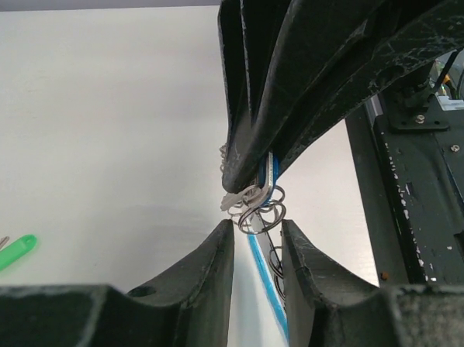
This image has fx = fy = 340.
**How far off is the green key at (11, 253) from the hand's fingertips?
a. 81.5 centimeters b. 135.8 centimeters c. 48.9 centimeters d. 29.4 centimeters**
d

